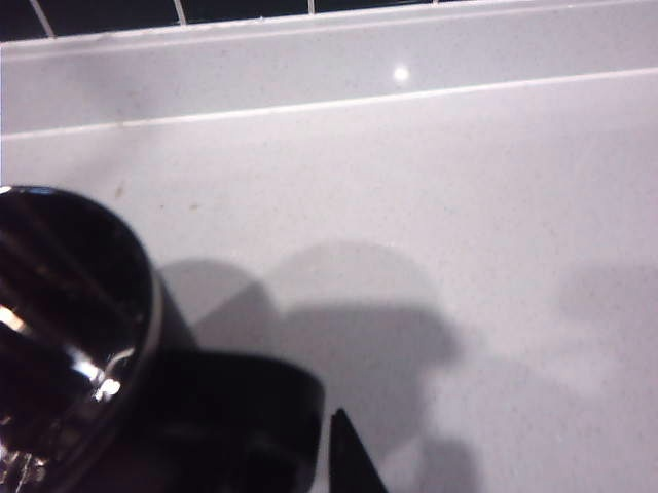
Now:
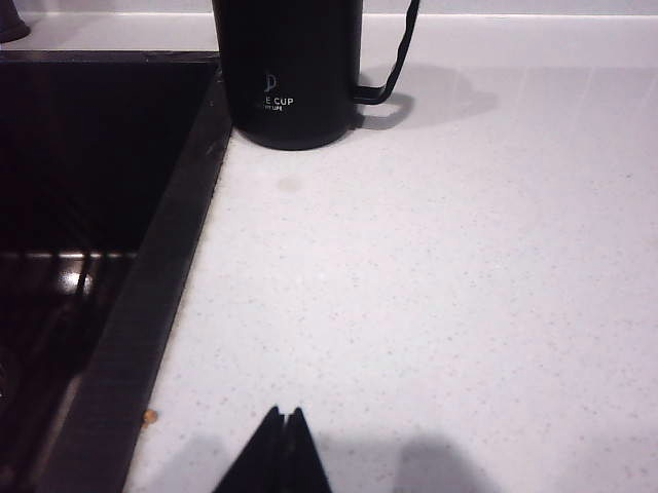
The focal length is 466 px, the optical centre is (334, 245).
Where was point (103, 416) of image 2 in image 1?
out of view
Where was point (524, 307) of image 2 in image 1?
out of view
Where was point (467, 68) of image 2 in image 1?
[430, 249]
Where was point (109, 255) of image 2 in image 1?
out of view
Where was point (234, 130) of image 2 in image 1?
out of view
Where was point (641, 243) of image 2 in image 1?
out of view
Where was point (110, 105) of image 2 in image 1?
out of view
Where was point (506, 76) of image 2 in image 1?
[494, 269]
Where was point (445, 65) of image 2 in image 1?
[396, 243]
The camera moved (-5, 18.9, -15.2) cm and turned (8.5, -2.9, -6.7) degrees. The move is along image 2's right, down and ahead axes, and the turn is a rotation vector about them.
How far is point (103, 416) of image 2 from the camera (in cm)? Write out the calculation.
Match in image 1: out of view, so can't triangulate
Depth ≈ 15.1 cm
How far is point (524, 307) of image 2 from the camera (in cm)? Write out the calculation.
Match in image 1: out of view, so can't triangulate
Depth ≈ 19.4 cm
